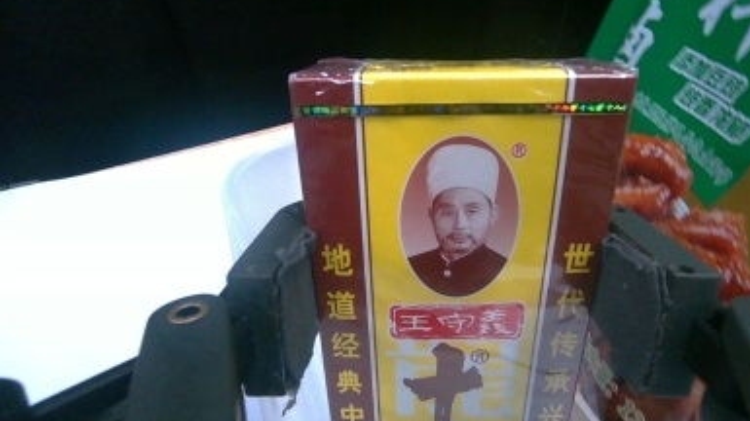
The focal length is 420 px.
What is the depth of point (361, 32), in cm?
115.4
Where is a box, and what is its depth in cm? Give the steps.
Position in the image: (460, 151)
Opposite edges: (316, 248), (599, 248)
Span in the image = 599 − 316 = 283 px
Physical span ≈ 5.6 cm
Depth = focal length × physical span ÷ span in the image = 420 × 5.6 ÷ 283 = 8.3 cm
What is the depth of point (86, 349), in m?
0.20
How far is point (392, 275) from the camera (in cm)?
8.7
